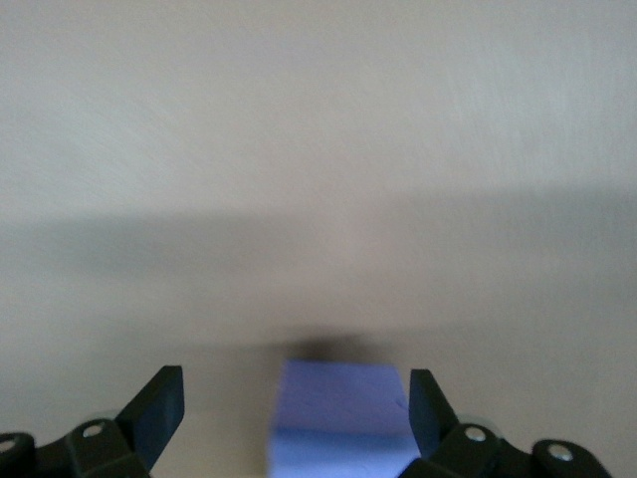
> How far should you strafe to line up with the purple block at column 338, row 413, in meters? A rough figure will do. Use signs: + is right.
0.02
